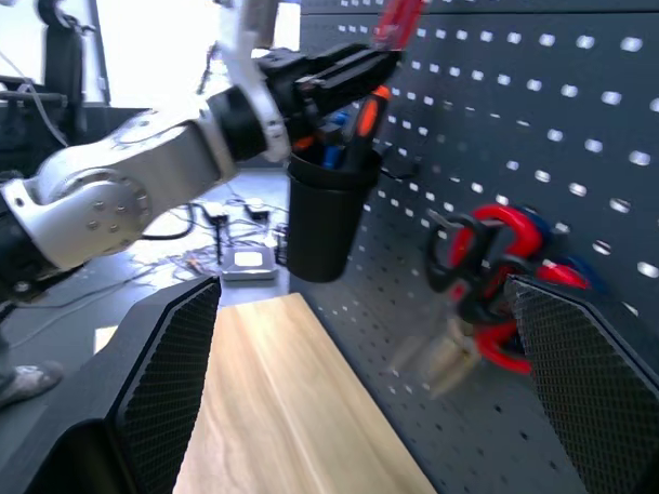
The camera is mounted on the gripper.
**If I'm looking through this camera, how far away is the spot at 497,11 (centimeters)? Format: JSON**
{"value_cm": 25.3}

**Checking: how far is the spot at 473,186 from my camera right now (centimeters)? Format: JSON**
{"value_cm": 28.7}

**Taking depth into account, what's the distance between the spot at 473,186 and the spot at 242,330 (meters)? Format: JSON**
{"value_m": 0.395}

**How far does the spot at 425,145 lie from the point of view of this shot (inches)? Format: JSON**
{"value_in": 12.9}

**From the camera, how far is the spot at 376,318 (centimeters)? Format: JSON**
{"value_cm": 44.9}

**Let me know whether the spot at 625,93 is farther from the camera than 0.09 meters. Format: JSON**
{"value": true}

